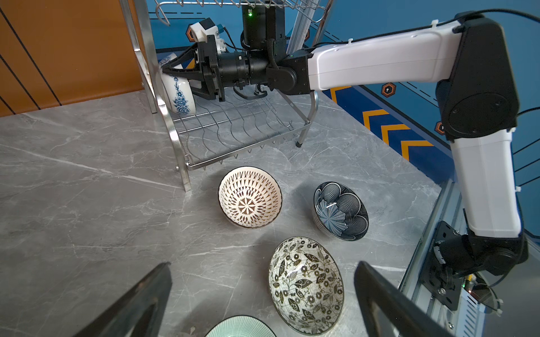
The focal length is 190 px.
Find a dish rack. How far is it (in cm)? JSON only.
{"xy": [229, 127], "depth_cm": 50.1}
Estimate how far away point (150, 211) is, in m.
0.33
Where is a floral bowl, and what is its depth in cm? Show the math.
Pixel: (304, 276)
Edge pixels: (272, 297), (340, 274)
Apparent size = √((340 - 272)² + (297 - 274)²) = 72 px
True size ≈ 10.9 cm
Depth = focal length · true size / apparent size = 190 · 10.9 / 72 = 28.8 cm
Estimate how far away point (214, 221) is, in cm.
34.6
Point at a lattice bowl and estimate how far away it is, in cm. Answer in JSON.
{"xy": [250, 192], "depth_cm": 38.1}
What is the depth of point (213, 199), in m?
0.37
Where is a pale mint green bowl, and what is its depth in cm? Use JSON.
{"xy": [239, 325], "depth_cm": 23.5}
